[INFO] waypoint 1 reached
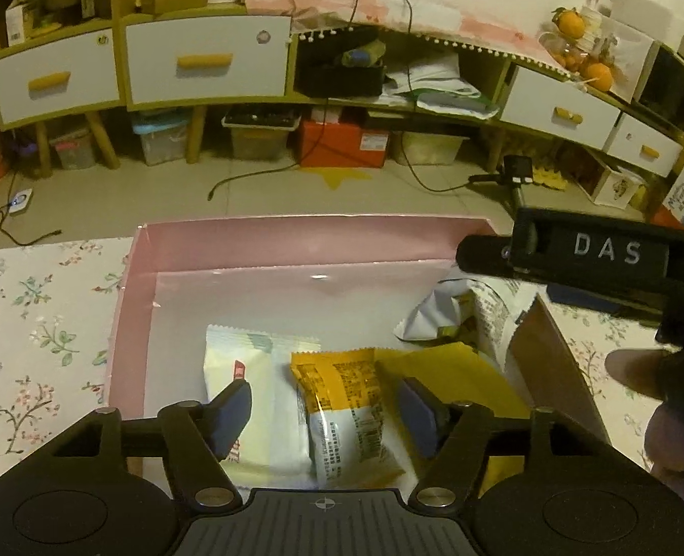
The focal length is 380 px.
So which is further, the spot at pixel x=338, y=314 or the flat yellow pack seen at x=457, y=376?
spot at pixel x=338, y=314
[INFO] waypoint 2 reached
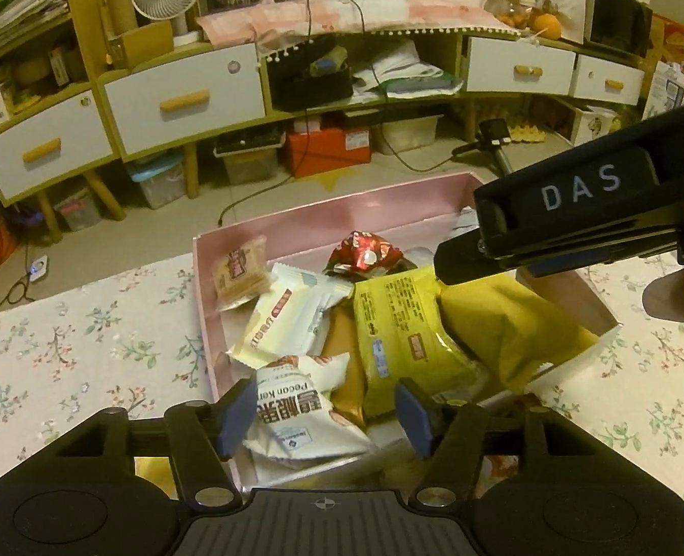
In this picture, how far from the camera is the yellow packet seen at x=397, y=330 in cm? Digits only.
21.8
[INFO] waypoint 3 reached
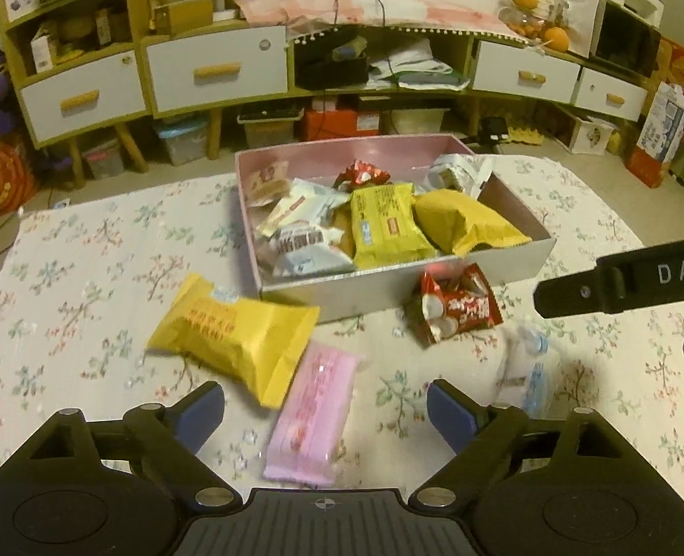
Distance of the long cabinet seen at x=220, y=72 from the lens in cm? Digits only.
87.0
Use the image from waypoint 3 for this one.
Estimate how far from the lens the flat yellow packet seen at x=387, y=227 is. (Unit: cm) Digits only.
30.3
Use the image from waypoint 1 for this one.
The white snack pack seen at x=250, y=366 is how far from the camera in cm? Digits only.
19.7
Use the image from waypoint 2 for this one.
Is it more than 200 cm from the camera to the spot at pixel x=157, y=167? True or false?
False
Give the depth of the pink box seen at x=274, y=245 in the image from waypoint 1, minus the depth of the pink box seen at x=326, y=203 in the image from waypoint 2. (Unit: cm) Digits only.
-4.8
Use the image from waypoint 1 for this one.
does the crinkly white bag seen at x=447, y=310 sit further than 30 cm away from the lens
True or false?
False
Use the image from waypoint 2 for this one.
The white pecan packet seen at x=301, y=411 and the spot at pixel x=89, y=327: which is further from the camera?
spot at pixel x=89, y=327
